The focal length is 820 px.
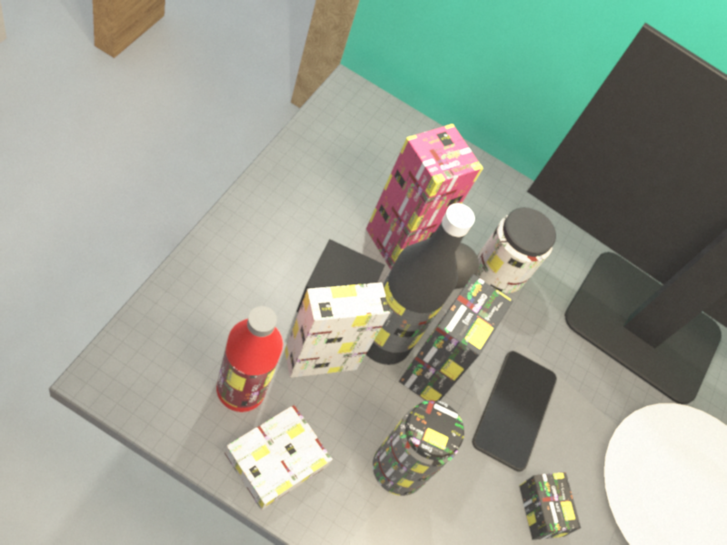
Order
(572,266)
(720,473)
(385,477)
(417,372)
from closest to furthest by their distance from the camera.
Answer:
1. (385,477)
2. (417,372)
3. (720,473)
4. (572,266)

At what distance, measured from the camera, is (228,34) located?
2550 mm

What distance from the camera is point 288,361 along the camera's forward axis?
41.49 inches

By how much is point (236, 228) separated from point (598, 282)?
0.545 metres

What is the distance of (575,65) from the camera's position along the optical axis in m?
1.177

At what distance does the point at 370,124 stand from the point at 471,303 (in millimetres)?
440

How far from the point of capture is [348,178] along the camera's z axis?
123.9cm

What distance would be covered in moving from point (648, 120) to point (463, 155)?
0.224 metres

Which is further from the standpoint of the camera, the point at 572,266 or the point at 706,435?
the point at 572,266

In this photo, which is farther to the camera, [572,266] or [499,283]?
[572,266]

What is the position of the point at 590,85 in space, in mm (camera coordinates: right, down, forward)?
(327, -269, 1188)

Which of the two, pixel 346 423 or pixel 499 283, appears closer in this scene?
pixel 346 423

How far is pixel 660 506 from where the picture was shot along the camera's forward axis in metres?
1.085

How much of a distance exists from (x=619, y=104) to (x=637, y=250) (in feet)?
0.761

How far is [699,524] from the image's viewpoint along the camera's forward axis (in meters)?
1.085

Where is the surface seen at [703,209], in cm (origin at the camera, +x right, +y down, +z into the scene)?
(42.5, -7.9, 102.9)

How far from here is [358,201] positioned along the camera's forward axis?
4.010 ft

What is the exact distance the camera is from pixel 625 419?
1.127 m

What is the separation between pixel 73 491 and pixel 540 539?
44.67 inches

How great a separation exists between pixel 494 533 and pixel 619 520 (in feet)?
0.549

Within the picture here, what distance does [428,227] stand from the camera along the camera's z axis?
1.108m

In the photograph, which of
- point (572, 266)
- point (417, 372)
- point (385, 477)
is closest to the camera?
point (385, 477)

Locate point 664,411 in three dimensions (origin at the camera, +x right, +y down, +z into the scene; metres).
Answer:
(0.420, 0.195, 1.150)
